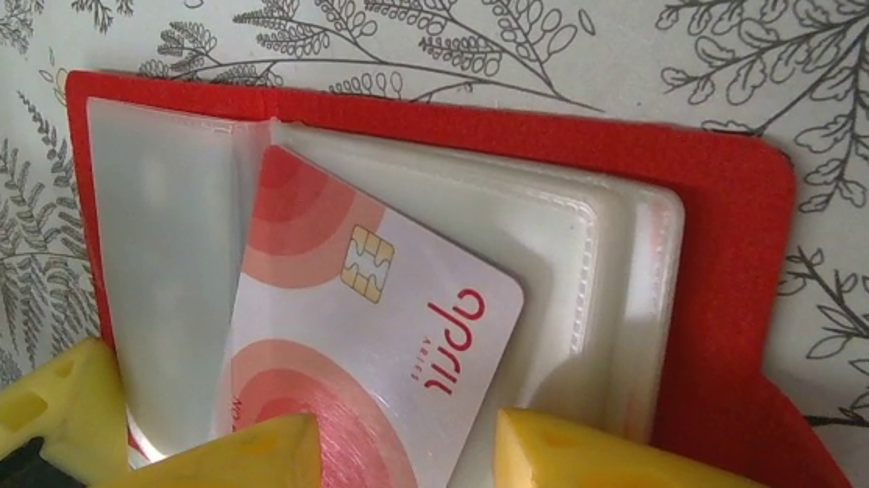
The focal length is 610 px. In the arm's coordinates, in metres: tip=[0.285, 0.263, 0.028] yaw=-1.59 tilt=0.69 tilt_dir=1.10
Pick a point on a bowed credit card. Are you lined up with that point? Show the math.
Bowed credit card: at (372, 326)
Going straight down, the gripper lands at: (441, 418)
Gap right in the image ≈ -0.013 m
Gap up in the image ≈ 0.014 m
Image right, in the arm's axes = (cos(yaw), sin(yaw)) = (cos(-1.59), sin(-1.59)) = (-0.019, -1.000)
Image up, in the arm's axes = (-sin(yaw), cos(yaw)) = (1.000, -0.019)
Move = gap right * image right + gap up * image up = -0.013 * (-0.019, -1.000) + 0.014 * (1.000, -0.019) = (0.014, 0.013) m
New position = tip + move = (0.285, 0.263) + (0.014, 0.013) = (0.299, 0.276) m
Distance to move = sqrt(0.014^2 + 0.013^2) = 0.019 m
Lined up (within 0.02 m)? 0.019 < 0.02, so yes
